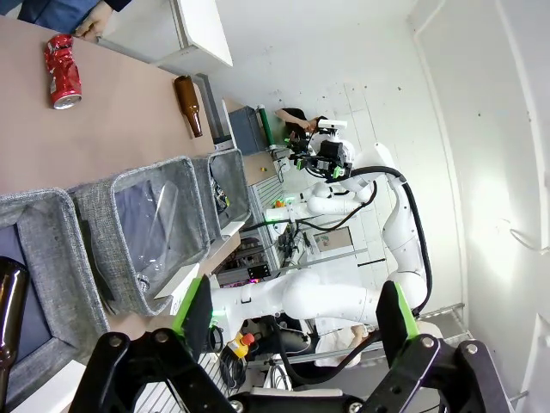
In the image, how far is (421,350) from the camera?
0.289 ft

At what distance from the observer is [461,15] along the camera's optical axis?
6.417 ft

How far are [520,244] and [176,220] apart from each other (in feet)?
9.06

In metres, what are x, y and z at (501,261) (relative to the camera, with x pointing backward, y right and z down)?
(-2.441, 2.192, 0.491)

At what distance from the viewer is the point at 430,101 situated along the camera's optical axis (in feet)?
9.37

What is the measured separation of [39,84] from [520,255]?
3133 mm

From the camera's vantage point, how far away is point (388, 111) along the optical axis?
293.5cm

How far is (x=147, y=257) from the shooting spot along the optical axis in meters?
0.58

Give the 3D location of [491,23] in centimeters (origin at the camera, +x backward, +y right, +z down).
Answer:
(-165.3, 165.8, -143.2)

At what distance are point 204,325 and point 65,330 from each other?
1.104 ft

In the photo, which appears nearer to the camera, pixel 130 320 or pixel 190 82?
pixel 130 320

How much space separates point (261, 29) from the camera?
2.64 m

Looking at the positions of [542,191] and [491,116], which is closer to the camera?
[542,191]

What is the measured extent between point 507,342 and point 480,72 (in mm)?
2648

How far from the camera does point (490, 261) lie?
103.96 inches

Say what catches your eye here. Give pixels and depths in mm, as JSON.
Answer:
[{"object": "red can", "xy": [62, 70], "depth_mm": 382}]

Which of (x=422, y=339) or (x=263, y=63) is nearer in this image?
(x=422, y=339)

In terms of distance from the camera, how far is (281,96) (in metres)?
3.04
